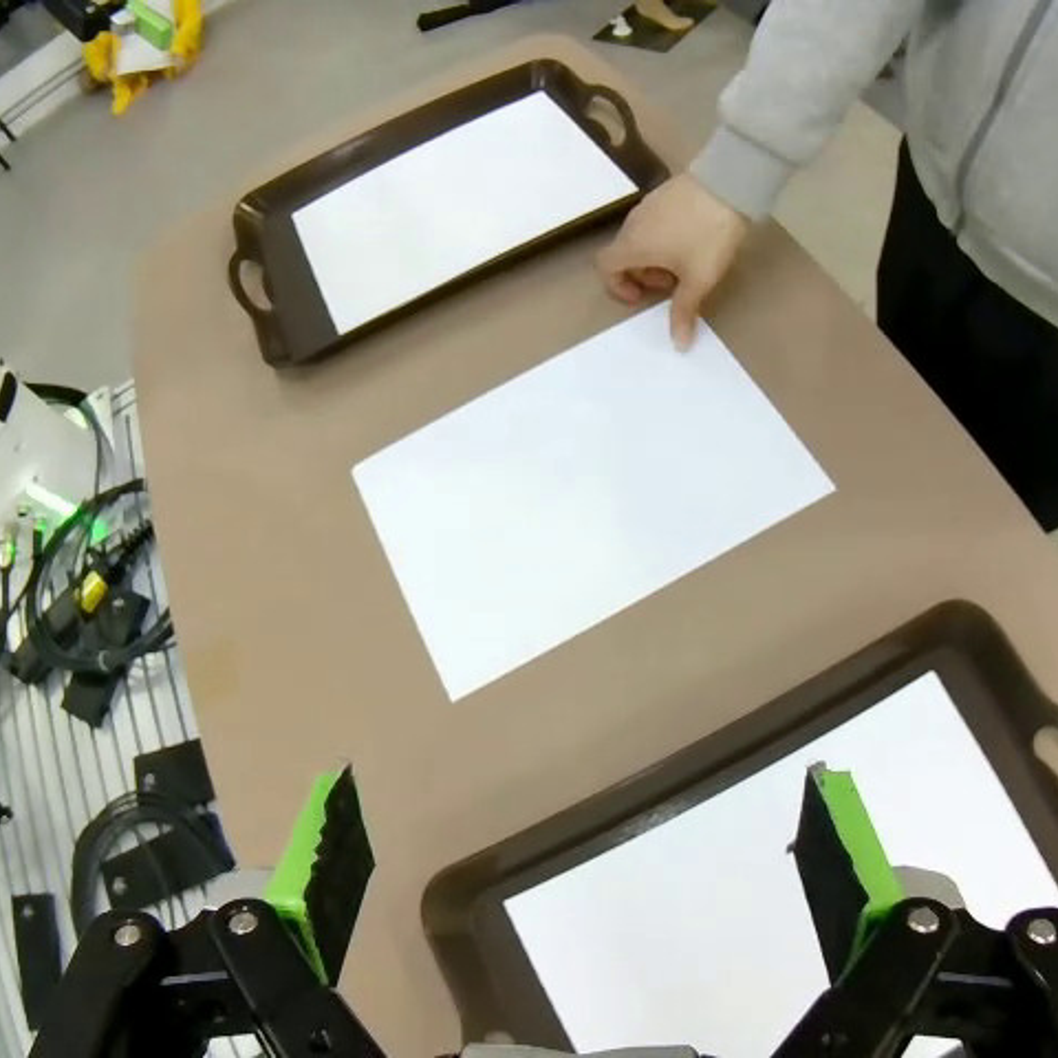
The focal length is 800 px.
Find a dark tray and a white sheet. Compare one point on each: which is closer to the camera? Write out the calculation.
Dark tray: pixel (294, 325), depth ≈ 60.7 cm
White sheet: pixel (627, 461), depth ≈ 49.9 cm
Depths: 49.9 < 60.7
Answer: white sheet
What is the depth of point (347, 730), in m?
0.47
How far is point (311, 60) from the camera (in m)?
2.13
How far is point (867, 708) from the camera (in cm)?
40.7
